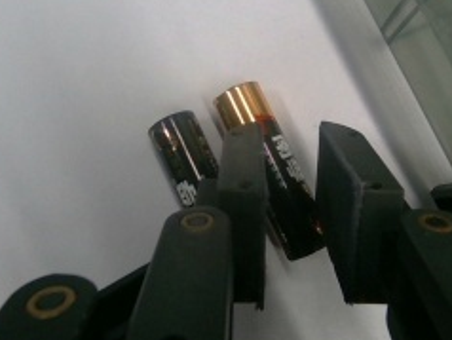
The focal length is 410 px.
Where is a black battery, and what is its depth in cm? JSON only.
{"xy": [185, 156], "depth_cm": 11.0}
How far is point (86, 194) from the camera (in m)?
0.123
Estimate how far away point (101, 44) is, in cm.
12.9
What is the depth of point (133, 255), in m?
0.120
